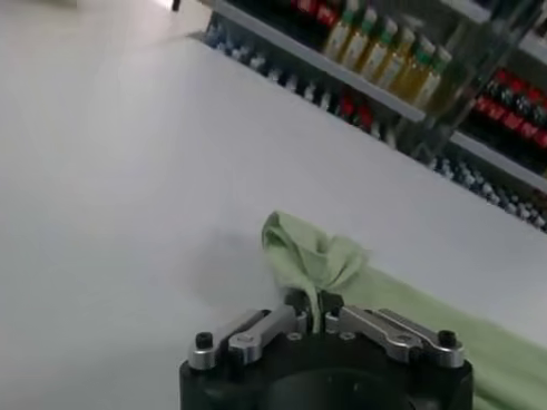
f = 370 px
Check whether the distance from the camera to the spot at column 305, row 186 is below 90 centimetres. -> Yes
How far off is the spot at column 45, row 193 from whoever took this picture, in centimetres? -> 23.5 centimetres
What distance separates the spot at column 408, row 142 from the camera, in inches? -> 53.2 inches
